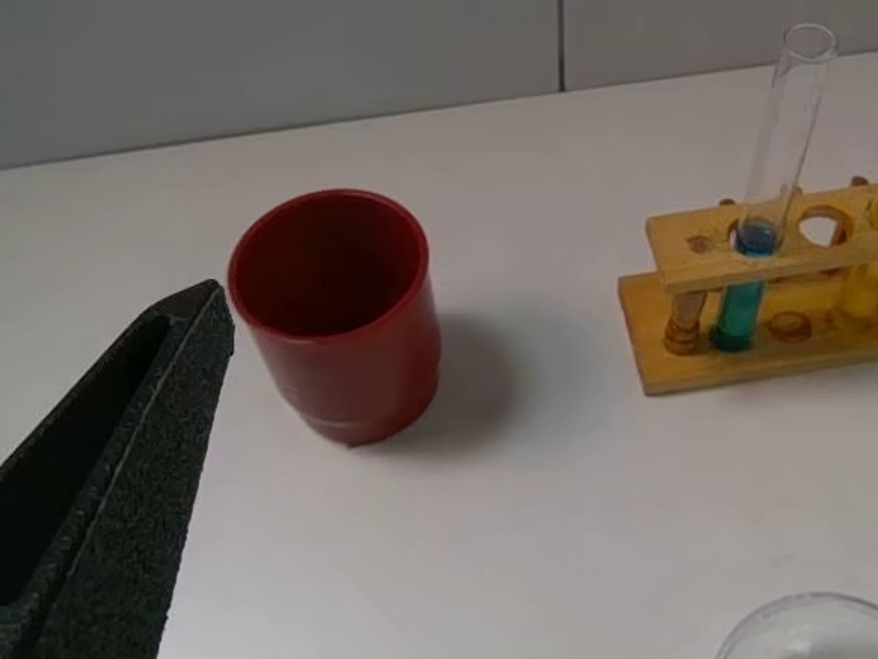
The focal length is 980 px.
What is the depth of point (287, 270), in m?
0.43
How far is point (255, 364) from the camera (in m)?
0.48
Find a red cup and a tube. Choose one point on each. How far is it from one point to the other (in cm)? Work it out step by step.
Red cup: pixel (334, 254), depth ≈ 44.0 cm
Tube: pixel (810, 45), depth ≈ 33.1 cm
Gap across the image ≈ 19.4 cm
Depth gap = 44.0 - 33.1 = 10.9 cm
Total distance = sqrt(gap across the image^2 + depth gap^2) = sqrt(19.4^2 + 10.9^2) = 22.3 cm
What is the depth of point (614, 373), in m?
0.47
